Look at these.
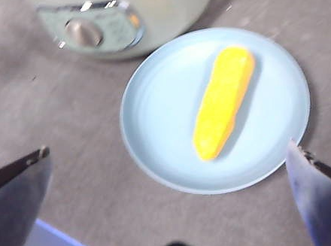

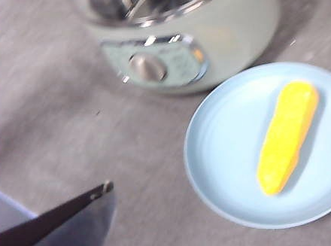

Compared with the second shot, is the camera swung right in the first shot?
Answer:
yes
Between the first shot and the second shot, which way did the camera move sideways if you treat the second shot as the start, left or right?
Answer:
right
